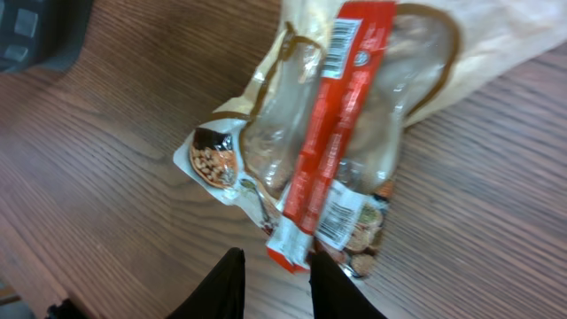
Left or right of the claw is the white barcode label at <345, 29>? right
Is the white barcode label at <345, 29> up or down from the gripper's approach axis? up
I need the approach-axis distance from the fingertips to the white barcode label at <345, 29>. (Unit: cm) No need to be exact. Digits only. 10
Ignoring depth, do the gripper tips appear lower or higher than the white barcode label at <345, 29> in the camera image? lower
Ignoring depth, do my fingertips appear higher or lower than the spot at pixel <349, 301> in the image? higher
